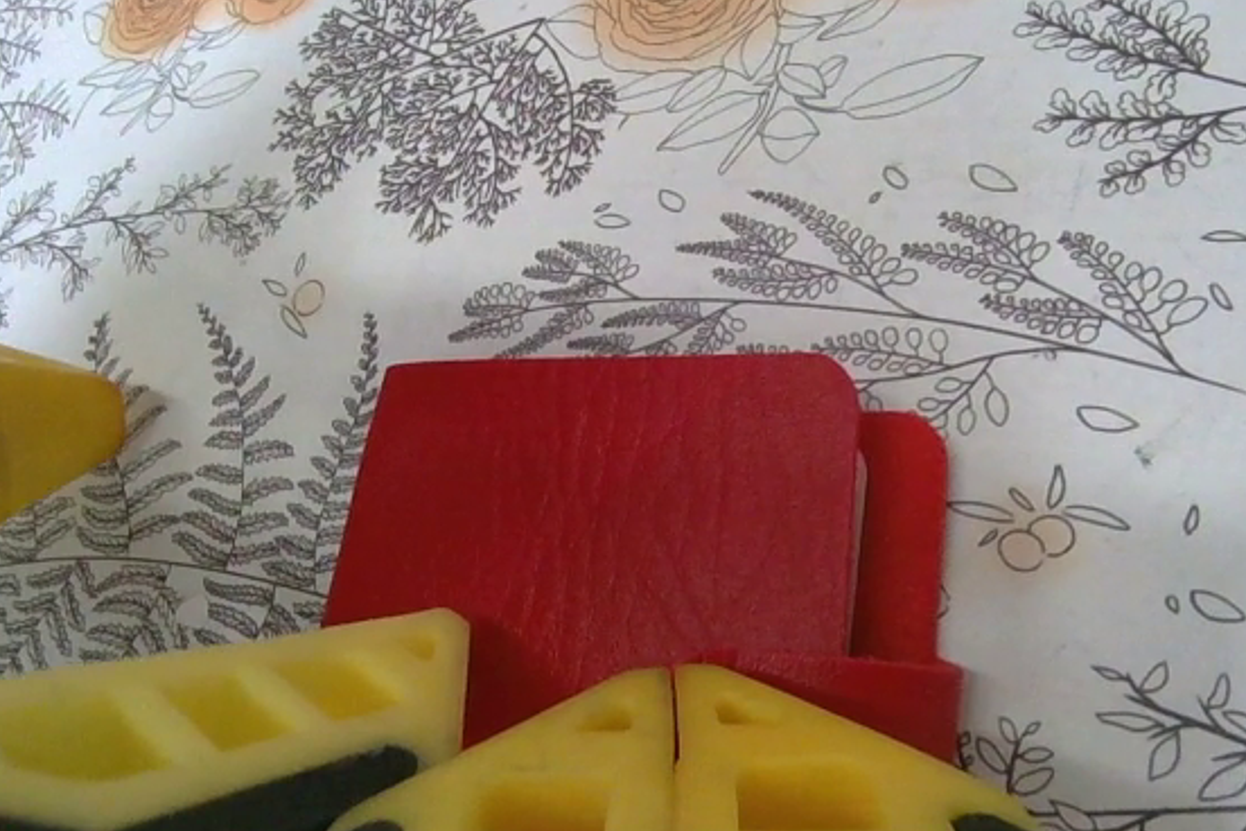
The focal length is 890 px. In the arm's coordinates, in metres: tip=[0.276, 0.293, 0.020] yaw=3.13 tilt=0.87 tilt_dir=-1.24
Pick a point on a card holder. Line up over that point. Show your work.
Card holder: at (612, 493)
Where the gripper would land: (707, 725)
Offset right in the image ≈ -0.007 m
Offset up in the image ≈ 0.025 m
Image right, in the arm's axes = (cos(yaw), sin(yaw)) = (cos(3.13), sin(3.13)) = (-1.000, 0.012)
Image up, in the arm's axes = (-sin(yaw), cos(yaw)) = (-0.012, -1.000)
Move = offset right · image right + offset up · image up = -0.007 · (-1.000, 0.012) + 0.025 · (-0.012, -1.000) = (0.007, -0.025) m
Goal = tip + move = (0.276, 0.293) + (0.007, -0.025) = (0.283, 0.268) m
Distance to move = √(0.007² + (-0.025)²) = 0.026 m
Lined up to begin with (within 0.02 m)? 0.026 ≥ 0.02, so no
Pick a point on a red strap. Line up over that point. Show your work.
Red strap: at (906, 527)
Where the gripper would land: (707, 725)
Offset right in the image ≈ 0.026 m
Offset up in the image ≈ 0.019 m
Image right, in the arm's axes = (cos(yaw), sin(yaw)) = (cos(3.13), sin(3.13)) = (-1.000, 0.012)
Image up, in the arm's axes = (-sin(yaw), cos(yaw)) = (-0.012, -1.000)
Move = offset right · image right + offset up · image up = 0.026 · (-1.000, 0.012) + 0.019 · (-0.012, -1.000) = (-0.026, -0.019) m
Goal = tip + move = (0.276, 0.293) + (-0.026, -0.019) = (0.250, 0.274) m
Distance to move = √((-0.026)² + (-0.019)²) = 0.032 m
Lined up to begin with (within 0.02 m)? 0.032 ≥ 0.02, so no
